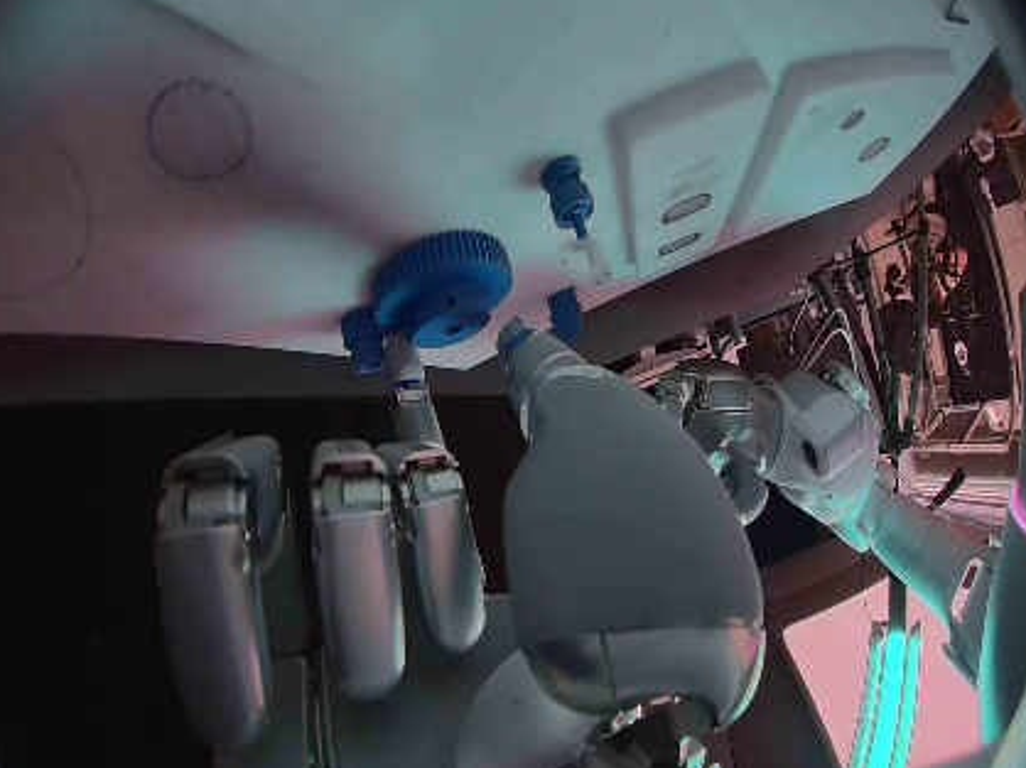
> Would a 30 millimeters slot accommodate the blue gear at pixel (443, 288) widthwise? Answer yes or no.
no
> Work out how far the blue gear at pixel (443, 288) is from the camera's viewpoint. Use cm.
12.4 centimeters
